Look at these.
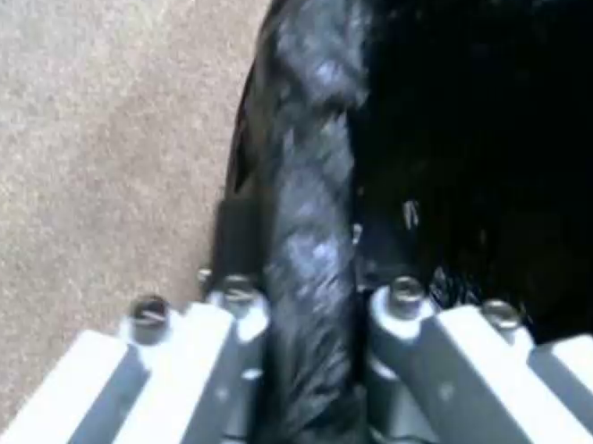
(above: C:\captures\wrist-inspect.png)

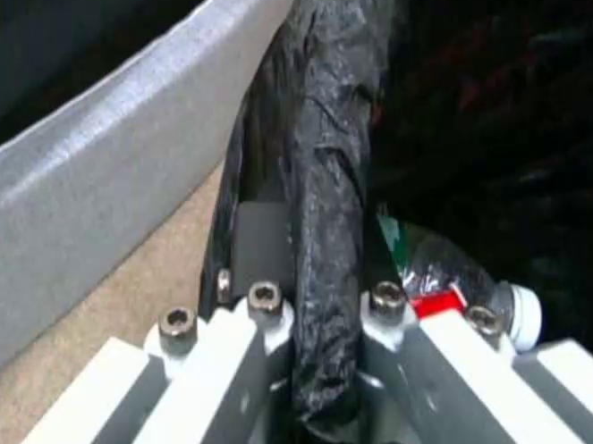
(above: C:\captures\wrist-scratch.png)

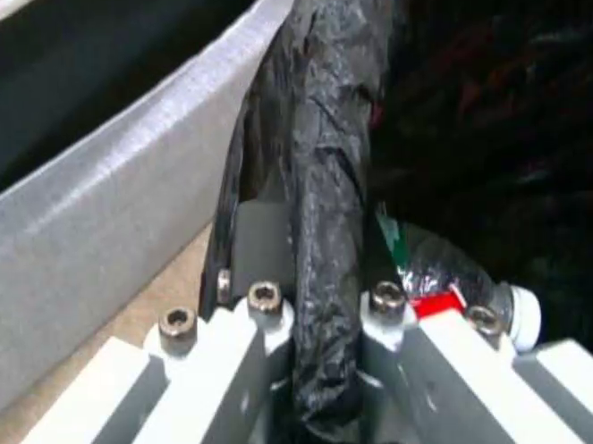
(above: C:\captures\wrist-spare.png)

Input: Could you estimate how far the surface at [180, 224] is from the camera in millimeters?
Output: approximately 551 mm
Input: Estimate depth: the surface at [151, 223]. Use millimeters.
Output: approximately 506 mm
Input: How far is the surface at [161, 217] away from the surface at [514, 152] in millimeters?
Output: approximately 395 mm
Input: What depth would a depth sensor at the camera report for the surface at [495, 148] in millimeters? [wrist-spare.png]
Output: approximately 229 mm
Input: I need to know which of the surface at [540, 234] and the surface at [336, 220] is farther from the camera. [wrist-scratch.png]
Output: the surface at [540, 234]
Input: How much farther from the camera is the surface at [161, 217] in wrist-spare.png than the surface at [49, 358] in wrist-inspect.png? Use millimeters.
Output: 226 mm
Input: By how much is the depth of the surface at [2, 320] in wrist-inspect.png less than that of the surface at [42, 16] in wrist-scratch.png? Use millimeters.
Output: 71 mm
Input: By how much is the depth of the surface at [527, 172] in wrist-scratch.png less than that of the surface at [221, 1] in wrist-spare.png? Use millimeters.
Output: 254 mm
